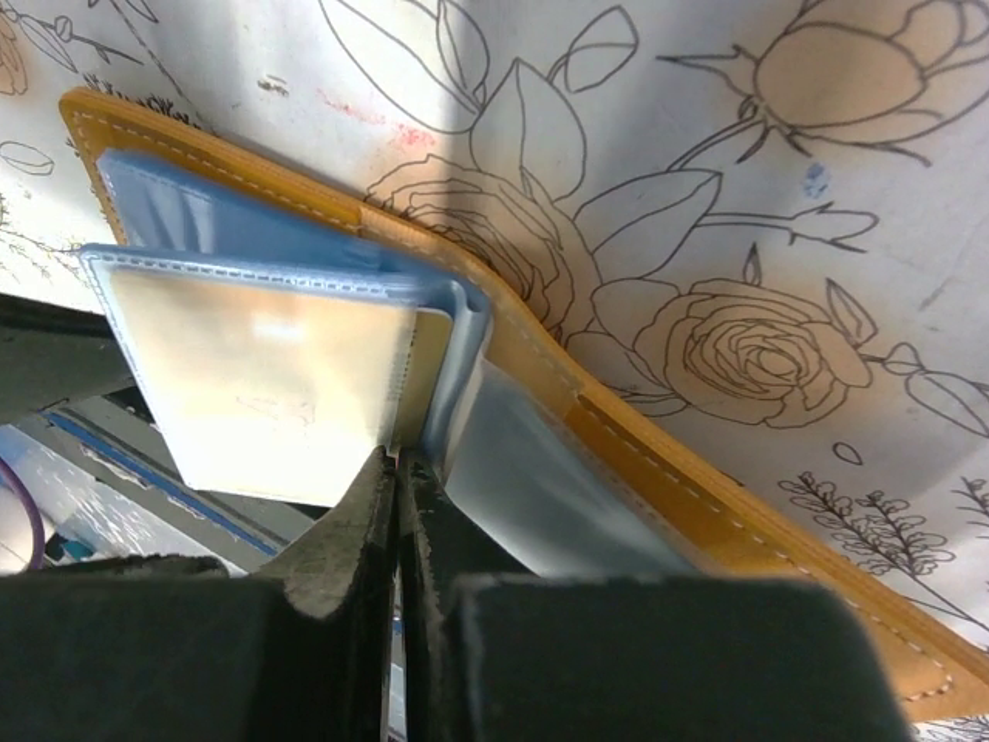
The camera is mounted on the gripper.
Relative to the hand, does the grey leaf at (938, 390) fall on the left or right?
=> Right.
